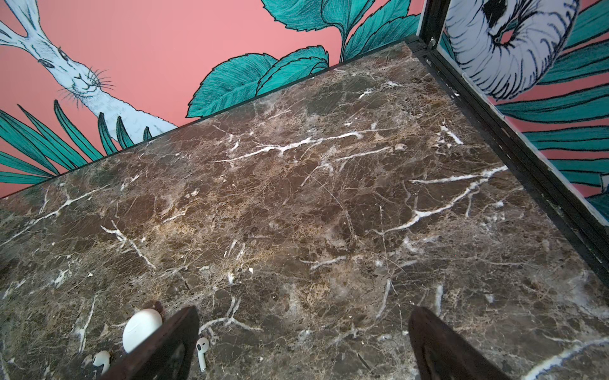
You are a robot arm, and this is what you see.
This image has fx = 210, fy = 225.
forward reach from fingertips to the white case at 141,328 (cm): 11.5
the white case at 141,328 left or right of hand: left
